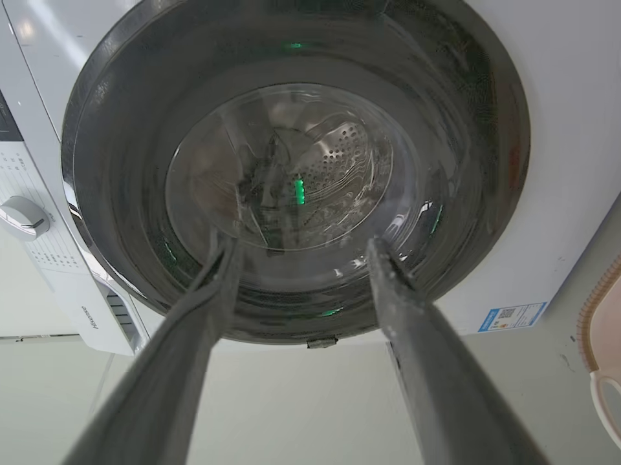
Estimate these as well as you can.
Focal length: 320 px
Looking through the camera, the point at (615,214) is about 485 millimeters away.
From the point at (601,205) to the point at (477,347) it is 514 millimeters.
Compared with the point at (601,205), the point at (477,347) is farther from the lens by 382 millimeters.
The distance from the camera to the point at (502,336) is 777 millimeters.
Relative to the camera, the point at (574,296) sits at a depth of 574 millimeters.
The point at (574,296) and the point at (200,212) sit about 650 millimeters from each other.
